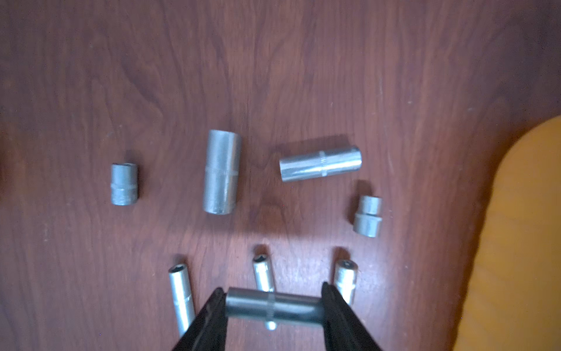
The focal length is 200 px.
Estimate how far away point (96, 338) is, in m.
0.153
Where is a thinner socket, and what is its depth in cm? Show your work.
Pixel: (123, 172)
Edges: (124, 163), (124, 205)
Apparent size = 205 - 163 = 42 px
Physical size ≈ 2.5 cm
Depth = focal length · physical size / apparent size = 200 · 2.5 / 42 = 11.9 cm
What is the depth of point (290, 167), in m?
0.116
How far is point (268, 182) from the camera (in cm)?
13.2
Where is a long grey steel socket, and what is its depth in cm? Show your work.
Pixel: (225, 142)
Edges: (217, 214), (225, 131)
Apparent size = √((225 - 217)² + (214 - 131)²) = 83 px
Physical size ≈ 4.6 cm
Depth = focal length · physical size / apparent size = 200 · 4.6 / 83 = 11.1 cm
